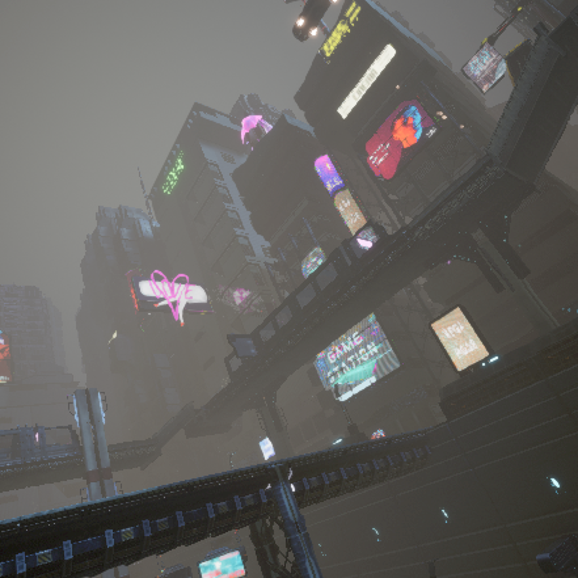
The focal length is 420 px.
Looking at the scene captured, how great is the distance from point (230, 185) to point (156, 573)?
63678 mm

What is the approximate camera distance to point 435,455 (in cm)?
2660

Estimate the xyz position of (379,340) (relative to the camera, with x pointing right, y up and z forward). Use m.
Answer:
(8.76, -5.28, 42.78)

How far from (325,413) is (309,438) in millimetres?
4746

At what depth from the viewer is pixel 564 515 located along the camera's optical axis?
21.7 meters

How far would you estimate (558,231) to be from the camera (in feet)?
110

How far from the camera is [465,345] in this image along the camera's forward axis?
37.1 metres

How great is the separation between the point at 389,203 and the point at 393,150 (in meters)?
4.90

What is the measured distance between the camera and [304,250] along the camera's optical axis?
176ft

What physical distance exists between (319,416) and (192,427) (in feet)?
54.2

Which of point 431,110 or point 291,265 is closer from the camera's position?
point 431,110

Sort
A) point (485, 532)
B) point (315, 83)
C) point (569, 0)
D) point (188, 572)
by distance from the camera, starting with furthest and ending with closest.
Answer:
point (315, 83), point (569, 0), point (188, 572), point (485, 532)

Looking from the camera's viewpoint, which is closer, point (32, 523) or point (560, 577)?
point (32, 523)

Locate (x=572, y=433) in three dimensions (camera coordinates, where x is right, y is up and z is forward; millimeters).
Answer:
(13964, -7329, 22171)

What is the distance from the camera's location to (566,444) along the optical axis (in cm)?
2206

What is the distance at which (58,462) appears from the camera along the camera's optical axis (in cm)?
3409

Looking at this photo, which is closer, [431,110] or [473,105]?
[431,110]

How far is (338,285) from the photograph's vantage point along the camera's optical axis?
34468 mm

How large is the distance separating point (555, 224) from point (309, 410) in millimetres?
33431

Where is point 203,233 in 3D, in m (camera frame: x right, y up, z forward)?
(-16.10, 9.94, 77.82)

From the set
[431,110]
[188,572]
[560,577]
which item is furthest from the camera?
[431,110]

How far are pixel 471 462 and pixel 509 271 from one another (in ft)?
38.7

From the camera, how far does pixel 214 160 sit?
8076 centimetres
